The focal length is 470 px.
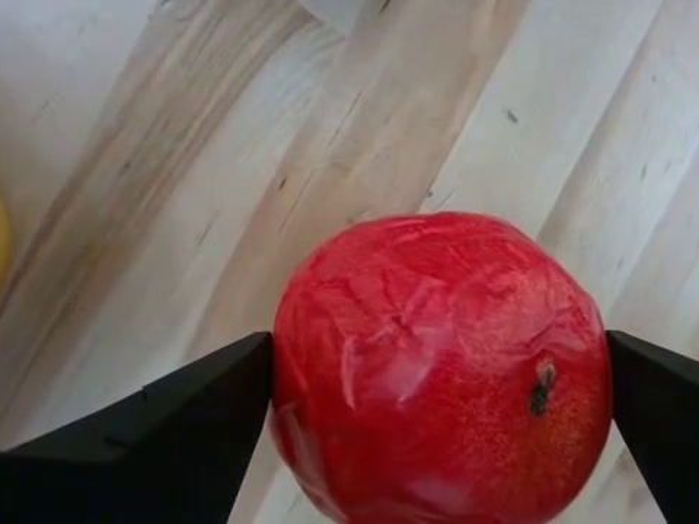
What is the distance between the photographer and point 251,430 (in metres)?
0.10

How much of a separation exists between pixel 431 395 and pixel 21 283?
103 millimetres

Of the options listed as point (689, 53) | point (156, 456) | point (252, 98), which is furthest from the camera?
point (689, 53)

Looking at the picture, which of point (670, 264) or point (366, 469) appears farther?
point (670, 264)

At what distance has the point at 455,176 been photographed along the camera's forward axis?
13.8cm

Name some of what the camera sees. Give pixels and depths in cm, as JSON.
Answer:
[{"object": "round red fruit", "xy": [434, 363], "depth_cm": 7.9}]

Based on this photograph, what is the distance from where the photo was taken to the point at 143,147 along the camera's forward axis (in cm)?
11.9

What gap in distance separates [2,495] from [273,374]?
5.7cm

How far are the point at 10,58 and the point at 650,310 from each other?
0.670ft

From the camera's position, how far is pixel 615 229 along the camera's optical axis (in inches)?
6.08

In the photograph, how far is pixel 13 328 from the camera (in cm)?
12.2

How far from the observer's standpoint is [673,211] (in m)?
0.16

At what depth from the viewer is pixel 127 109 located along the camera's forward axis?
117 mm

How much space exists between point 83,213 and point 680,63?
0.603 feet

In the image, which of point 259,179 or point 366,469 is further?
point 259,179

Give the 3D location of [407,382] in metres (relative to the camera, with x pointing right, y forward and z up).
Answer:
(0.010, 0.079, -0.020)

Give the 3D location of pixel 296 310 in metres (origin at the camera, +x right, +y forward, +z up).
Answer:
(-0.010, 0.092, -0.009)

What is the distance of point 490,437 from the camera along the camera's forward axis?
79 mm
